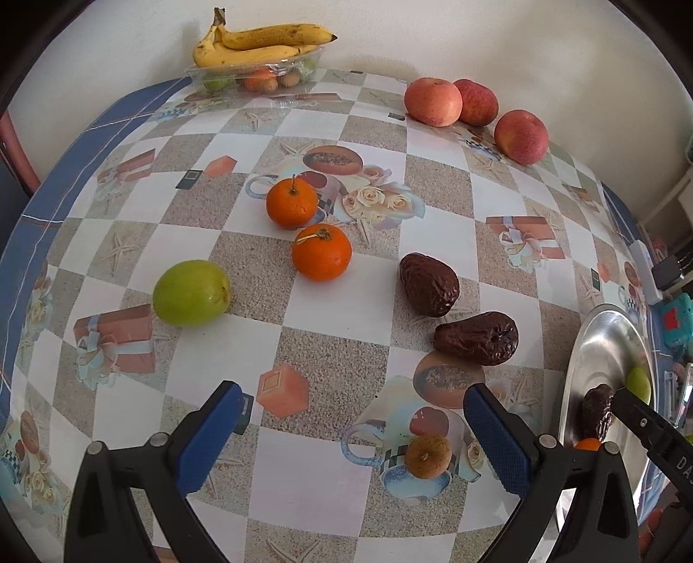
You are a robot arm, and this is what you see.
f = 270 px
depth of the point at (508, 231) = 20.9 centimeters
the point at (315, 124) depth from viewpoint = 23.3 centimeters
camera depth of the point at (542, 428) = 15.0 centimeters
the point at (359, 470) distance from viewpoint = 13.1 centimeters
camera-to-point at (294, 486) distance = 12.3 centimeters
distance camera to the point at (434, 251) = 19.2 centimeters
